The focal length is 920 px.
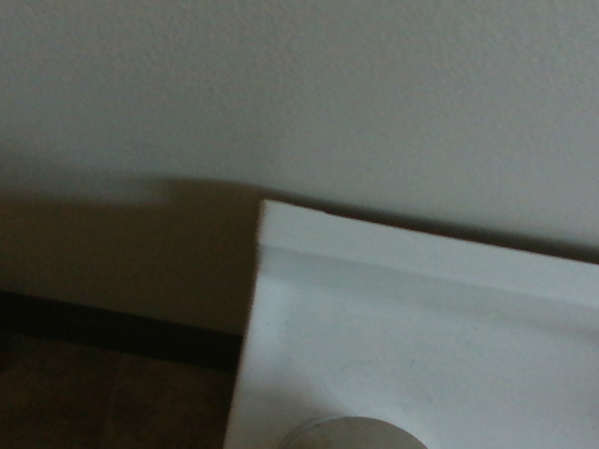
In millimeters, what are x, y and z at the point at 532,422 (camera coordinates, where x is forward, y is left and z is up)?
(413, -105, -89)

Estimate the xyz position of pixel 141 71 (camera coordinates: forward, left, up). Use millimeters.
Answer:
(298, 50, 49)

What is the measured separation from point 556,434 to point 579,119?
0.190 metres

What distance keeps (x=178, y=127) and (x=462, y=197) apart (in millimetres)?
113

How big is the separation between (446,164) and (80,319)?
985 millimetres

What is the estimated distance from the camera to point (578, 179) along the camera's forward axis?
1.054 ft

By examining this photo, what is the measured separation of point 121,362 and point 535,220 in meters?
0.973

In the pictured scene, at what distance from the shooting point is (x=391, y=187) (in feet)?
1.200

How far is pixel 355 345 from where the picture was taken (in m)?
0.417

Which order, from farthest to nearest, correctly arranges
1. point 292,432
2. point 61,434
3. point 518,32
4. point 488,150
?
point 61,434, point 292,432, point 488,150, point 518,32

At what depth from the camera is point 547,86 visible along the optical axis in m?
0.255

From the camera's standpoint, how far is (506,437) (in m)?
0.412

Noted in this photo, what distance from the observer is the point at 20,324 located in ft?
4.032

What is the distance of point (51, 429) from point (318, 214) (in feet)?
3.202

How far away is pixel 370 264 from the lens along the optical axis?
0.386 m

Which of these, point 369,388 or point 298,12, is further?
point 369,388

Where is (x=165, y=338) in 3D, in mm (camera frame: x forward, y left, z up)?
(1245, 180, -154)

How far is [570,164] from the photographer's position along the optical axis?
0.308m

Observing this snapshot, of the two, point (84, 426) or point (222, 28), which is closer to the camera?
point (222, 28)

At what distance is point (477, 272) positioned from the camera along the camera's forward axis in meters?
0.385

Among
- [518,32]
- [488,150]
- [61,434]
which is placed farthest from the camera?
[61,434]

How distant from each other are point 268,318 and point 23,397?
93.7 cm
